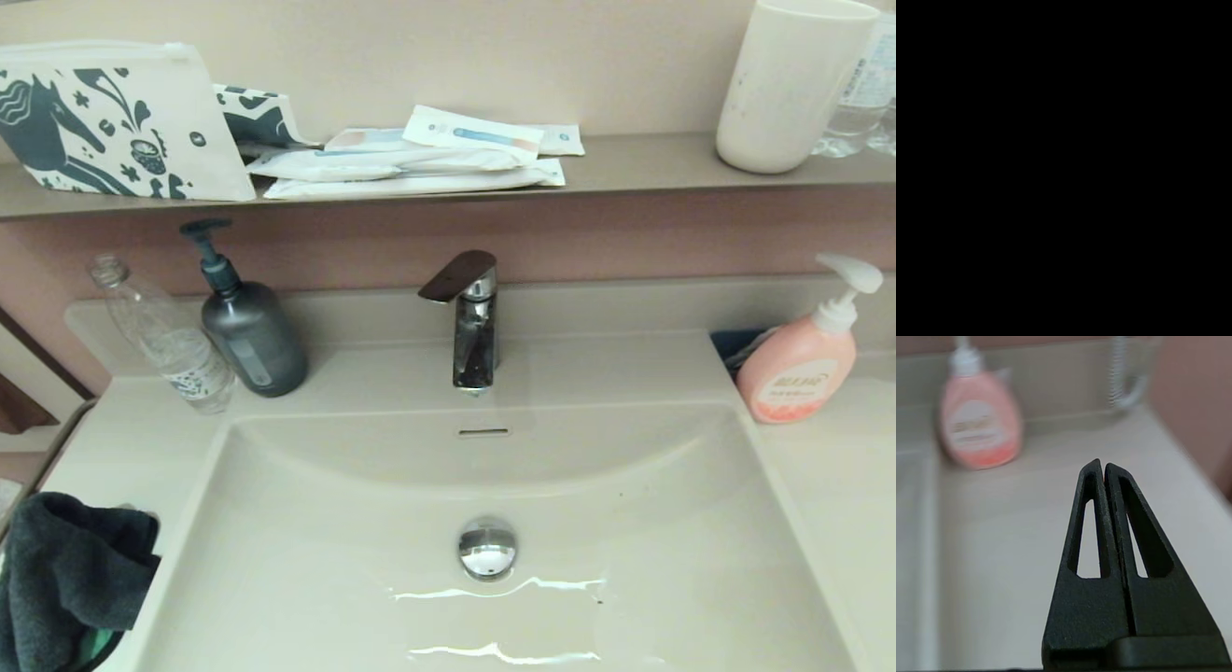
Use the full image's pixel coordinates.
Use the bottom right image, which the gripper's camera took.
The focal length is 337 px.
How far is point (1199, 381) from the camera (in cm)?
68.0
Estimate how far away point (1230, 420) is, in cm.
78.2
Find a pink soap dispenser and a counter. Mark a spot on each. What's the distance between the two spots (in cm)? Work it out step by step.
Pink soap dispenser: at (979, 418), depth ~ 43.8 cm
Counter: at (1037, 533), depth ~ 42.6 cm
Offset across the image ~ 16.9 cm
Depth offset = 43.8 - 42.6 = 1.2 cm
Straight-line distance = sqrt(offset across the image**2 + depth offset**2) = sqrt(16.9**2 + 1.2**2) = 16.9 cm
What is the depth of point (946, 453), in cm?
51.5
